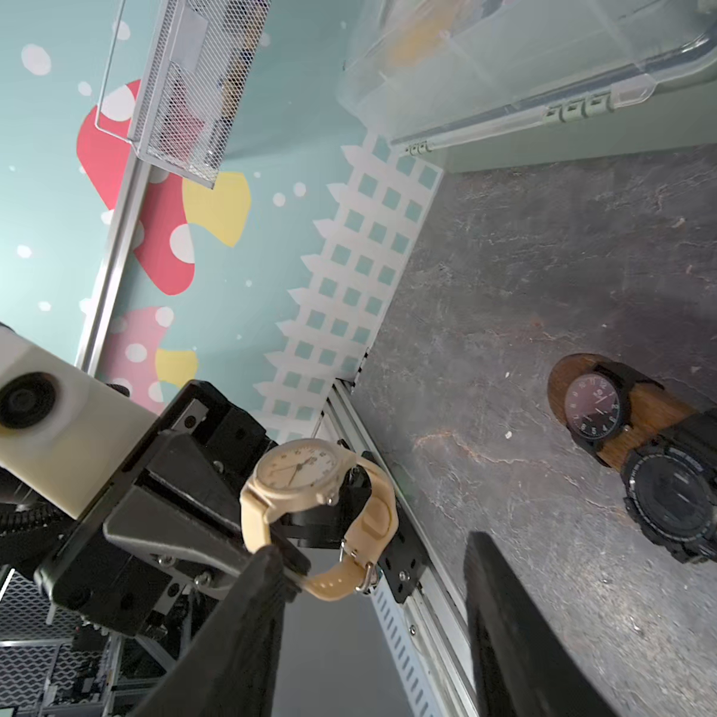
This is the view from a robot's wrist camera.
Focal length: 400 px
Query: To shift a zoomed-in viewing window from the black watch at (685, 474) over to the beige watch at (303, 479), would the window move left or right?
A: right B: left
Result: B
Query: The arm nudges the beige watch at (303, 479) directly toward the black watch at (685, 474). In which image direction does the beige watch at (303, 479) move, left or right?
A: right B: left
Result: A
